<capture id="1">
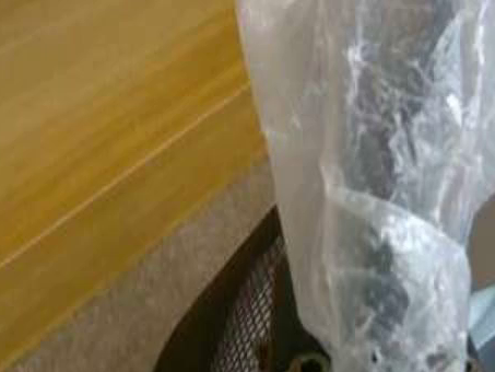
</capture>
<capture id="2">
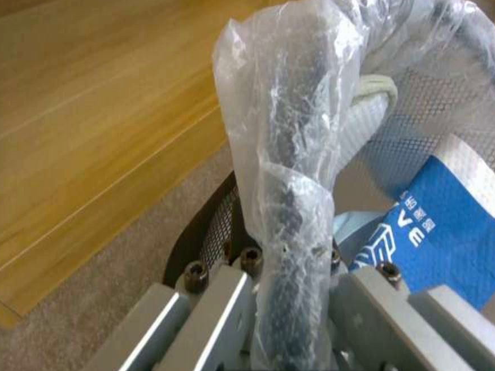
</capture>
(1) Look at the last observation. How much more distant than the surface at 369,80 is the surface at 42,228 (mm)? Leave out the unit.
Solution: 149
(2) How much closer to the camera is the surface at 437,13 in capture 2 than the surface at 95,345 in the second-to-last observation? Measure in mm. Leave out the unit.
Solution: 280
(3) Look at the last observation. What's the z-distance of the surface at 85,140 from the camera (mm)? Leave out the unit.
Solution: 347
